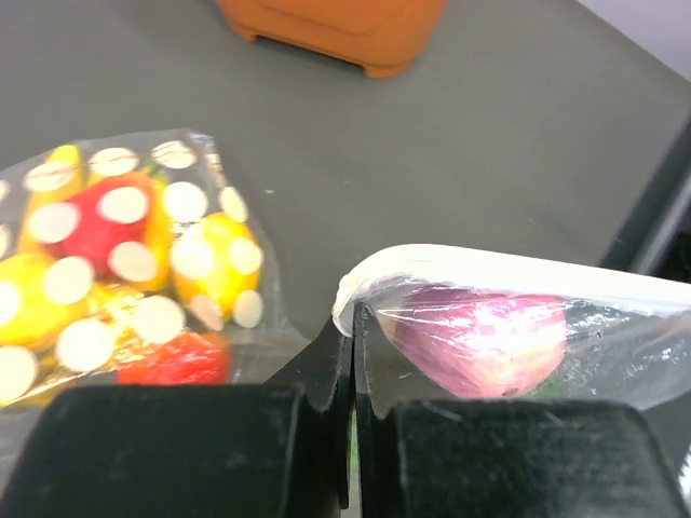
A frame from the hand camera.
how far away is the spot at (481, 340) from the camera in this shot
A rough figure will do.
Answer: ~16 centimeters.
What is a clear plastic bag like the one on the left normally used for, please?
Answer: Holding and carrying items
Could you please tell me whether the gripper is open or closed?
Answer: The gripper is closed, with its tips pinched together.
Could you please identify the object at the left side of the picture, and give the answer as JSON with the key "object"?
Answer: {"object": "clear plastic bag with white dots, holding red and yellow items"}
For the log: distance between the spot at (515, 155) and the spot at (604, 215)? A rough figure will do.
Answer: ~12 centimeters.
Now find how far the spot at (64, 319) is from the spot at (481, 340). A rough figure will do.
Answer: ~23 centimeters.
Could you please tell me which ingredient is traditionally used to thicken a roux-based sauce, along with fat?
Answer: Flour
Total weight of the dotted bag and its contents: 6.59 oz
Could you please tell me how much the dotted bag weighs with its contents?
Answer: The dotted bag and its contents weigh 6.59 oz.
